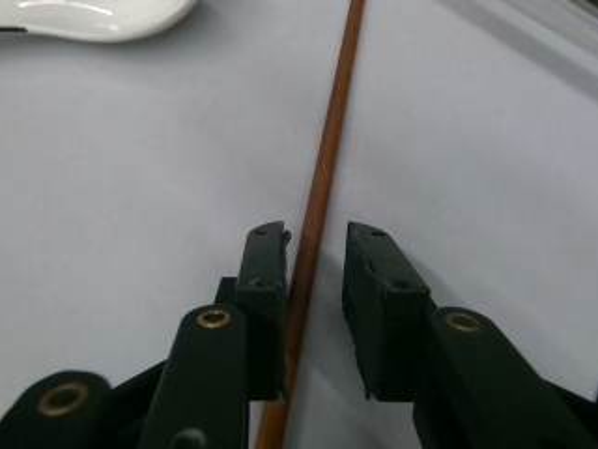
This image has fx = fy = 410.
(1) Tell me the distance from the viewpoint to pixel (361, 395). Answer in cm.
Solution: 10.4 centimetres
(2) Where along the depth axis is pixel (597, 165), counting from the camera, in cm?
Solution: 12.6 centimetres
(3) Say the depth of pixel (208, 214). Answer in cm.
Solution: 11.9 centimetres
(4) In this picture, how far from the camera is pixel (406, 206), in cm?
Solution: 12.0 centimetres
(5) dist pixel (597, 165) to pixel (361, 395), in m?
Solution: 0.098 metres
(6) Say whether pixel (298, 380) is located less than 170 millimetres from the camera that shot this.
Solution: yes
